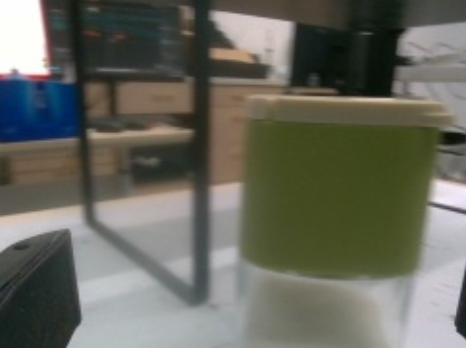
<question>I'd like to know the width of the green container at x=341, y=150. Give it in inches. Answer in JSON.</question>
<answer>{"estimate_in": 2.2}</answer>
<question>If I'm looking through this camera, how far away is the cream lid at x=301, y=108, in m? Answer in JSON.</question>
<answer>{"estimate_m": 0.117}</answer>
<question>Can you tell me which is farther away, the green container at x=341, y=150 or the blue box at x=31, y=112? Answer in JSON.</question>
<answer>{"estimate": "blue box"}</answer>
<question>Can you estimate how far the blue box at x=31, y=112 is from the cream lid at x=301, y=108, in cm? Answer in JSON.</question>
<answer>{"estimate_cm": 121.1}</answer>
